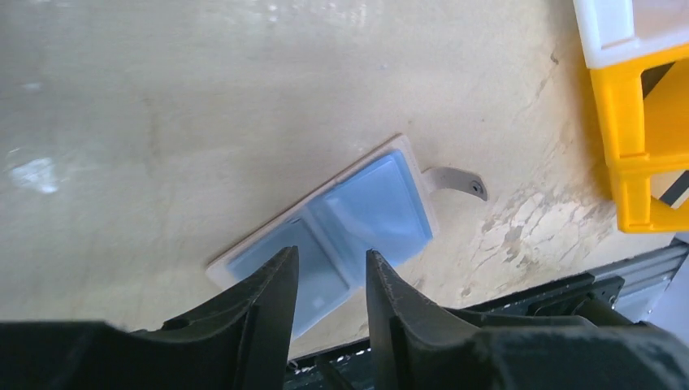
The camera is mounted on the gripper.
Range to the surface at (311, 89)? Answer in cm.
20.1 centimetres.
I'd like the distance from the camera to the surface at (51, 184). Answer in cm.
16.7 centimetres.
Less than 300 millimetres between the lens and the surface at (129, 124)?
Yes.
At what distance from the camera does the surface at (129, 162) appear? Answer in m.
0.177 metres.
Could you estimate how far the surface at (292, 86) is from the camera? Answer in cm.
19.6 centimetres.
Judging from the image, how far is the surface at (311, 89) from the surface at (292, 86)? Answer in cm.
1.2 centimetres.
